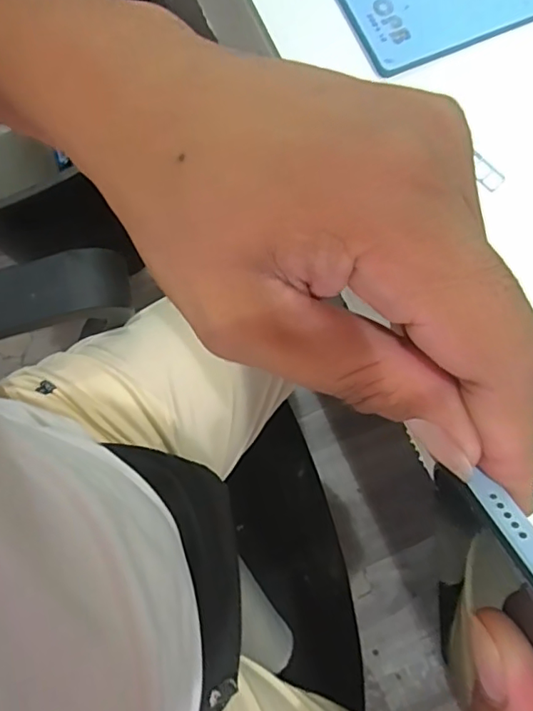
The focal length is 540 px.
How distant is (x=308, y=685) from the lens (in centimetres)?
56.1

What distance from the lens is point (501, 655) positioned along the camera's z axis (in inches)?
5.16

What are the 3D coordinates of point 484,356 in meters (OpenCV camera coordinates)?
(0.044, 0.000, 0.110)

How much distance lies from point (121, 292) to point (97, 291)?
21mm

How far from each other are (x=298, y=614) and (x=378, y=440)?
53.9cm

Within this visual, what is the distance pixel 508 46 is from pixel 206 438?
0.39 metres

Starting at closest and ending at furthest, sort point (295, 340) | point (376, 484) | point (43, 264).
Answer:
point (295, 340) → point (43, 264) → point (376, 484)

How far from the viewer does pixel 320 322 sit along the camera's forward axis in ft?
0.41

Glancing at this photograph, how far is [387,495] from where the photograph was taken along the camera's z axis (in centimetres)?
106.6

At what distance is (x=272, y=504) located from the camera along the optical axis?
605mm

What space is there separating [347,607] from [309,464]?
15.0 centimetres

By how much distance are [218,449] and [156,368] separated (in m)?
0.10

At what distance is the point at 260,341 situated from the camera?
0.13 m

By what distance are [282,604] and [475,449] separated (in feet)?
1.70

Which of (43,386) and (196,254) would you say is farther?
(43,386)

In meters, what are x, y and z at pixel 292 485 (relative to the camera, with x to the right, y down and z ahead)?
(0.028, 0.143, 0.614)

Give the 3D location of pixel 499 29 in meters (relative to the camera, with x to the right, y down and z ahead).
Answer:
(0.157, -0.219, 0.354)

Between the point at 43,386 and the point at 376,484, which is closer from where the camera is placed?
the point at 43,386

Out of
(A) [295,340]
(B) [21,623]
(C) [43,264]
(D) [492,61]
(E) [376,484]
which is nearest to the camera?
(A) [295,340]

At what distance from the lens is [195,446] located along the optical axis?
0.50 metres

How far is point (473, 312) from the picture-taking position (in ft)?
0.35

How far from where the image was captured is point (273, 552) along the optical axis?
59.5 cm

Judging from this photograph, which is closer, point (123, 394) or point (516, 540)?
point (516, 540)
